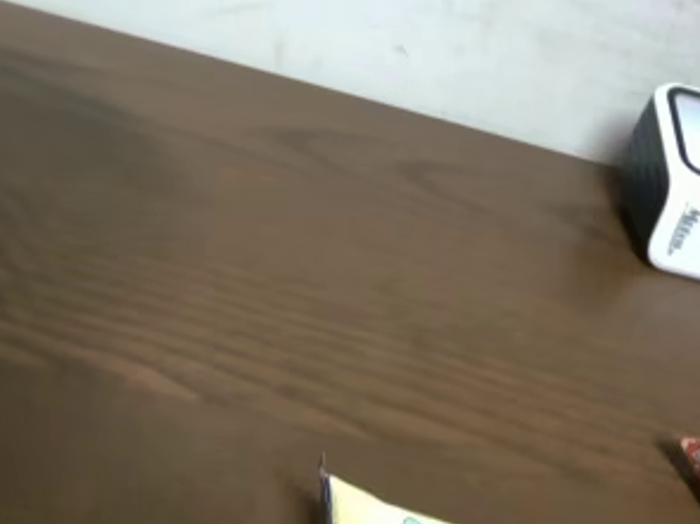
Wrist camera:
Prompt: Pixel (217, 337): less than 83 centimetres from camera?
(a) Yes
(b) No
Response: (a) Yes

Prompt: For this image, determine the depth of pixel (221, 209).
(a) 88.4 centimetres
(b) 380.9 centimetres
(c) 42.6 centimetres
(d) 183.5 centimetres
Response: (c) 42.6 centimetres

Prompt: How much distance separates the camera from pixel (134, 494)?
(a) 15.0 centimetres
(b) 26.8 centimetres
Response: (b) 26.8 centimetres

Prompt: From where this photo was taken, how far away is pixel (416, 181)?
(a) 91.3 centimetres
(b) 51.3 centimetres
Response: (b) 51.3 centimetres

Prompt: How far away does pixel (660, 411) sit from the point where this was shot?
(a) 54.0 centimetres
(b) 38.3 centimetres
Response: (b) 38.3 centimetres

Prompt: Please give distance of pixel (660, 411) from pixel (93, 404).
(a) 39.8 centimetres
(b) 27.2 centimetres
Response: (b) 27.2 centimetres

